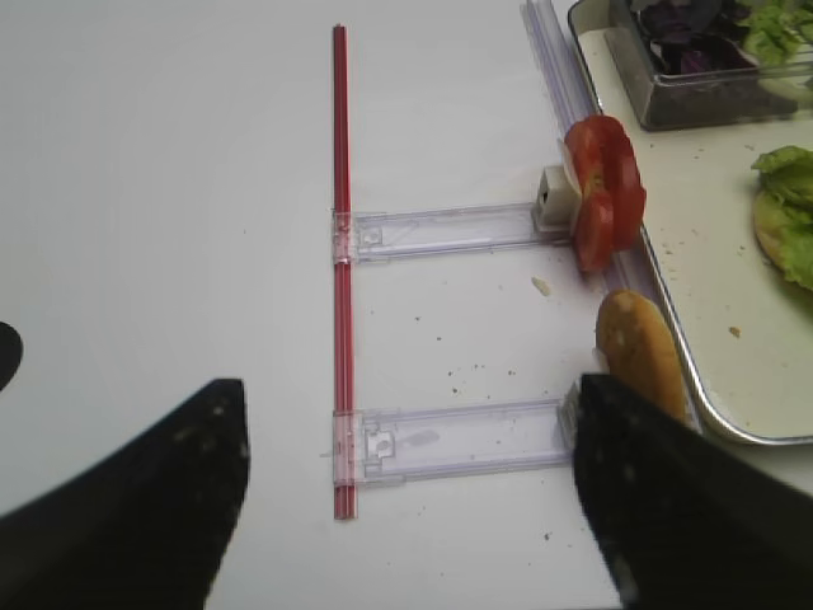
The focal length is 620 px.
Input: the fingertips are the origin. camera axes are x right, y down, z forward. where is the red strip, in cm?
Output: (-4.1, -1.4, 26.4)
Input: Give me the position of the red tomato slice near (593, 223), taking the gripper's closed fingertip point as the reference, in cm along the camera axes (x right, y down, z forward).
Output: (10.2, -5.7, 22.6)
